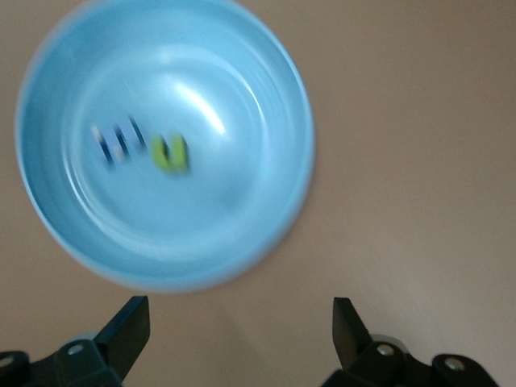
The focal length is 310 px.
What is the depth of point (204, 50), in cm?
21.9
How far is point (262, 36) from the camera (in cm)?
20.5
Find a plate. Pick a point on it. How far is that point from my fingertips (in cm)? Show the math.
Where the fingertips would meet: at (240, 315), depth ~ 16.4 cm
Plate: at (241, 235), depth ~ 21.9 cm
Ahead = object depth - fingertip depth = 21.9 - 16.4 = 5.5 cm
Right of the fingertips ~ -0.3 cm
Down from the fingertips ~ -3.6 cm
Distance = sqrt(ahead**2 + right**2 + down**2) = sqrt(5.5**2 + (-0.3)**2 + (-3.6)**2) = 6.6 cm
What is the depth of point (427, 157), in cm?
22.8
